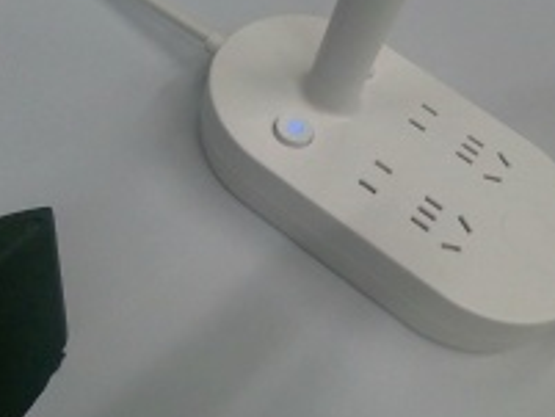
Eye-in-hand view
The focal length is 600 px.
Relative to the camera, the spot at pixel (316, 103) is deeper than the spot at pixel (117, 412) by 4.6 centimeters.
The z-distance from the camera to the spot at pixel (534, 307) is 21.6 centimeters.
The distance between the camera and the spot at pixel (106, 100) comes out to 26.1 centimeters.
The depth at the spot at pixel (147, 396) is 20.1 centimeters.
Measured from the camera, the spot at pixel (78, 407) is 19.4 centimeters away.
